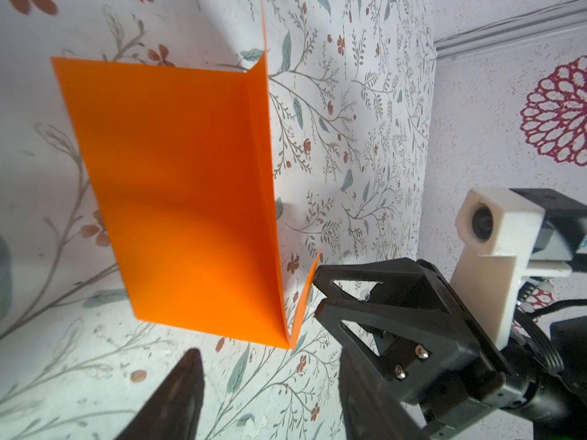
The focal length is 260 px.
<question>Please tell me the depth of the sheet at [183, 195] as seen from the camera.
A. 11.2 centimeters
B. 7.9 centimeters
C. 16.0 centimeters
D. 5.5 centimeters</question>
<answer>A</answer>
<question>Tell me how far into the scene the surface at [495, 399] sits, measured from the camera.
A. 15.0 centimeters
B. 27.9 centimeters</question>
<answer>A</answer>
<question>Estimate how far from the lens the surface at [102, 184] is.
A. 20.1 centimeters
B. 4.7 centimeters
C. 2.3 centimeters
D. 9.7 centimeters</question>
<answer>D</answer>
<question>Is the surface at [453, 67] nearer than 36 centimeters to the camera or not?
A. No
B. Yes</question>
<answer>A</answer>
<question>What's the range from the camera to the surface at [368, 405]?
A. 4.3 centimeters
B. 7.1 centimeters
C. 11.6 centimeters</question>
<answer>B</answer>
